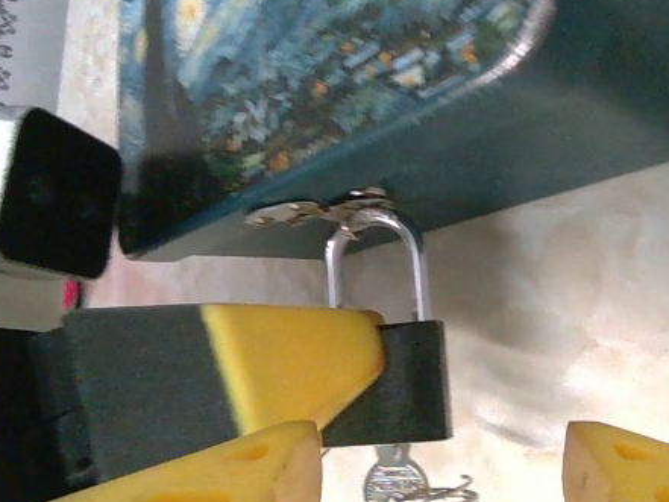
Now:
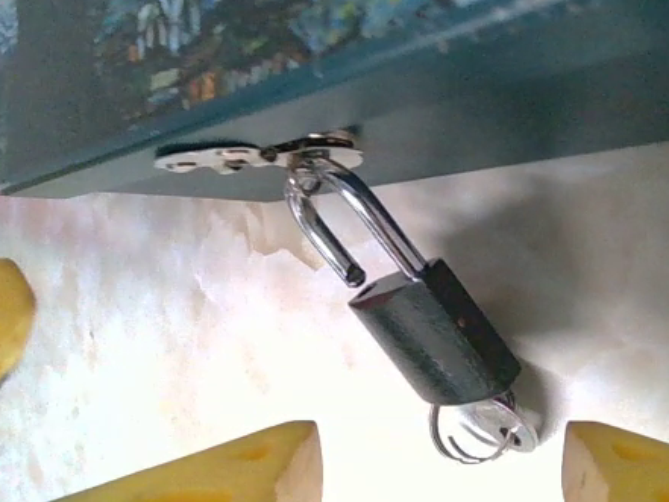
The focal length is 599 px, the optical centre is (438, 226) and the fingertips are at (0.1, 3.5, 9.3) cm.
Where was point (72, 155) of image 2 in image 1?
[187, 222]
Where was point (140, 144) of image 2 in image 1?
[236, 206]
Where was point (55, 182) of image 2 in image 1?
[172, 245]
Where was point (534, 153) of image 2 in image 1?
[517, 201]
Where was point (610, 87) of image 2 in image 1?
[542, 142]
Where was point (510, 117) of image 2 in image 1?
[483, 170]
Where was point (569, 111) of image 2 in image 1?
[523, 163]
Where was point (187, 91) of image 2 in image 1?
[269, 166]
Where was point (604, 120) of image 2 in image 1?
[554, 167]
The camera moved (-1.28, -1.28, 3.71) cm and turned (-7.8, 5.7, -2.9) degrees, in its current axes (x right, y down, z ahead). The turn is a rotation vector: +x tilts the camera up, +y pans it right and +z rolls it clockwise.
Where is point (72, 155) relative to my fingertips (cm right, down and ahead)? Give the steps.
Match in image 1: (187, 222)
Lens distortion: too large to triangulate
Depth: about 10.8 cm
Right of the camera = (x - centre x) * depth / focal length = (72 - 438) * 10.8 / 599 = -6.6 cm
Down from the camera = (y - centre y) * depth / focal length = (155 - 226) * 10.8 / 599 = -1.3 cm
From the fingertips = (right, down, depth) - fingertips = (-6.6, -1.3, 10.8) - (0.1, 3.5, 9.3) = (-6.7, -4.8, 1.5) cm
Is that point where the fingertips would close? no
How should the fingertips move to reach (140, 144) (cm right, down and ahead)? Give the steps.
Match in image 1: (236, 206)
Lens distortion: small
Without the rotation = (236, 206) rotated by (7.8, -5.7, 2.9) degrees = (167, 109)
Parallax in y = 109 - 144 = -35 px
Pixels from centre = 109 - 226 = -117 px
Depth = (focal length * move down - pixels from centre * move ahead) / parallax = (599 * (-1.28) - (-117) * 3.71) / (-35) = (-766.72 - (-434.07)) / (-35) = -332.65 / (-35) = 9.5 cm
Right of the camera = (x - centre x) * depth / focal length = (140 - 438) * 9.5 / 599 = -4.7 cm
Down from the camera = (y - centre y) * depth / focal length = (144 - 226) * 9.5 / 599 = -1.3 cm
From the fingertips = (right, down, depth) - fingertips = (-4.7, -1.3, 9.5) - (0.1, 3.5, 9.3) = (-4.8, -4.8, 0.2) cm
Is that point where the fingertips would close? no
